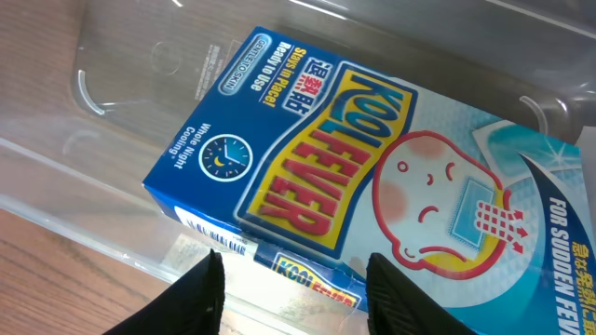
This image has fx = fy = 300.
Q: In this picture, the pack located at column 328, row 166 is left of the gripper or right?
A: Right
Q: sideways and vertical correction to aim the gripper at the container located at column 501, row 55 in centimeters? No need to be exact. Don't use digits.
A: Right eleven centimetres, up six centimetres
Q: What's the along-axis gap between the gripper tips and the container in centimeters? No need to be exact. Don't use digits.
A: Ten centimetres
Q: the depth at the pack in centimeters? No need to be exact. Don't use digits.
A: Thirteen centimetres
